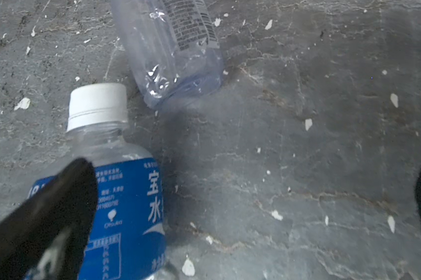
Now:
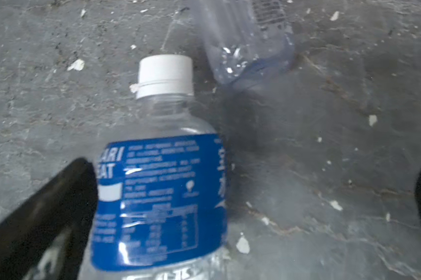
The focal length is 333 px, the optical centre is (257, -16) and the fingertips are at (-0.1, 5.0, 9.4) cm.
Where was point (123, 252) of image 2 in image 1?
out of view
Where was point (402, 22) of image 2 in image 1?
[332, 23]
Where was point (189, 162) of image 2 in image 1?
[111, 191]
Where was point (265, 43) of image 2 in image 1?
[187, 61]
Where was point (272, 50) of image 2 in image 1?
[194, 67]
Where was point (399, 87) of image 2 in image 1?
[333, 88]
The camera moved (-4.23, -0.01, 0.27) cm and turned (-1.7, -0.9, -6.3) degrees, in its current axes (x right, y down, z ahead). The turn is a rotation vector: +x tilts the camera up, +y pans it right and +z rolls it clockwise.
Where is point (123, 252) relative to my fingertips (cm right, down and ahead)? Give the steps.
In image 1: out of view, so can't triangulate
Depth: about 13.7 cm
Right of the camera: about -5.5 cm
Down from the camera: about 10.4 cm
From the fingertips = (right, down, depth) - fingertips = (-5.5, 10.4, 13.7) - (-0.1, 5.0, 9.4) = (-5.4, 5.4, 4.3) cm
Would the fingertips close on that exact spot? no
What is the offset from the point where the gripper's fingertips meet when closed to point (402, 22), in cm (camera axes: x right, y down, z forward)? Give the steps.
In image 1: (332, 23)
Lens distortion: small
With the camera's turn undone = (332, 23) rotated by (1.7, 0.9, 6.3) degrees = (333, 21)
Disparity in x = 333 - 402 = -69 px
Pixels from centre = 333 - 257 = 76 px
Depth = (focal length * move right - pixels from centre * move ahead) / disparity = (333 * (-4.23) - 76 * 0.27) / (-69) = (-1408.59 - 20.52) / (-69) = -1429.11 / (-69) = 20.7 cm
Right of the camera: about 9.0 cm
Down from the camera: about 2.2 cm
From the fingertips = (right, down, depth) - fingertips = (9.0, 2.2, 20.7) - (-0.1, 5.0, 9.4) = (9.1, -2.8, 11.3) cm
Would the fingertips close on that exact spot? no
